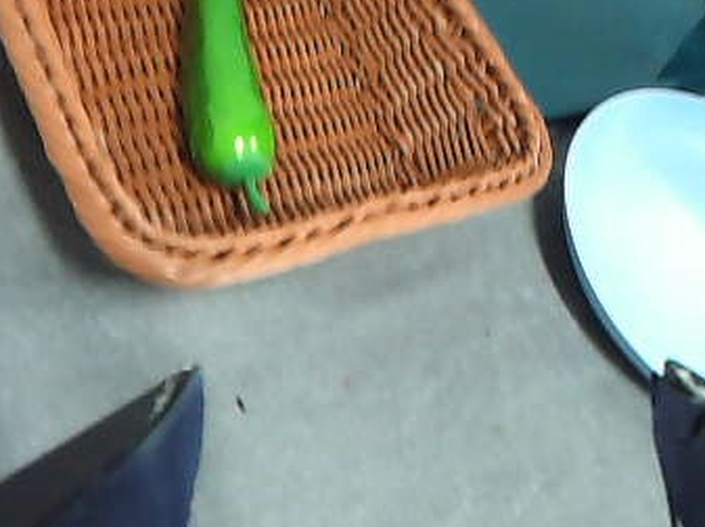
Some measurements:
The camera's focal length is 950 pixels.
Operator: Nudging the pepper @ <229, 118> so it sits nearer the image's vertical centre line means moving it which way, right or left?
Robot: right
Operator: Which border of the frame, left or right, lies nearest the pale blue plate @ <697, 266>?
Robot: right
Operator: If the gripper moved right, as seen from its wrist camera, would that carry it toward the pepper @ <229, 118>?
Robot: no
